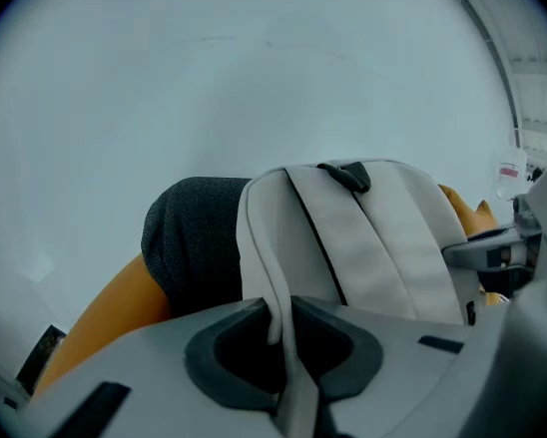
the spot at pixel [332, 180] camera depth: 15.2 cm
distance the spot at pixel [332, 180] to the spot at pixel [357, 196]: 3.3 cm
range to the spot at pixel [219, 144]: 27.1 cm
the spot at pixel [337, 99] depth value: 26.7 cm
